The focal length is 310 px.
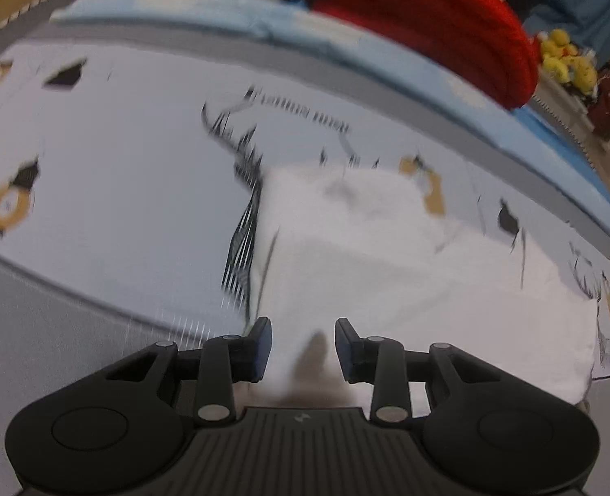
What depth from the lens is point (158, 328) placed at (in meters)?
0.18

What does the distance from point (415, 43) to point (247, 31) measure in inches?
14.59

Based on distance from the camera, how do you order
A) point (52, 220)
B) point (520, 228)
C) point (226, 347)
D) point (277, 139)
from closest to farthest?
point (226, 347)
point (52, 220)
point (277, 139)
point (520, 228)

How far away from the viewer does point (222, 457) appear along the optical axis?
46 millimetres

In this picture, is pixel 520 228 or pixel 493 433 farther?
pixel 520 228

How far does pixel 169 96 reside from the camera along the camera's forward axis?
0.28 meters

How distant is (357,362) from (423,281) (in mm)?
181

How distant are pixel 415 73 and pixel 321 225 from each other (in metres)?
0.42

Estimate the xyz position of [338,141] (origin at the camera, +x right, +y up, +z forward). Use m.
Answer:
(0.037, 0.117, 0.319)

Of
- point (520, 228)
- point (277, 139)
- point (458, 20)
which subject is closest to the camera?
point (277, 139)

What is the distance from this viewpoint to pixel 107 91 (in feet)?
0.84

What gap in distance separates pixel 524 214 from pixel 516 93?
388 mm

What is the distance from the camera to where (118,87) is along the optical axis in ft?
0.86

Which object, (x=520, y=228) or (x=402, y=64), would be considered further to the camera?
(x=402, y=64)

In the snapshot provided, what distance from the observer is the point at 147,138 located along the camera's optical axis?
0.24 m

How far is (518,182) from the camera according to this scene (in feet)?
1.46

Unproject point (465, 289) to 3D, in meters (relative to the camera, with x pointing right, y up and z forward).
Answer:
(0.164, -0.042, 0.280)

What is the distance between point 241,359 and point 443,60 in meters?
0.71

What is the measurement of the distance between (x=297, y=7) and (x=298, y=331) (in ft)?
1.88

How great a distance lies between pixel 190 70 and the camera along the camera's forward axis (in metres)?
0.31

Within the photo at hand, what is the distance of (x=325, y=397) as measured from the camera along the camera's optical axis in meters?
0.19

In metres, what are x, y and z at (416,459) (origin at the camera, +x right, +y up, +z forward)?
(0.022, -0.040, 0.045)
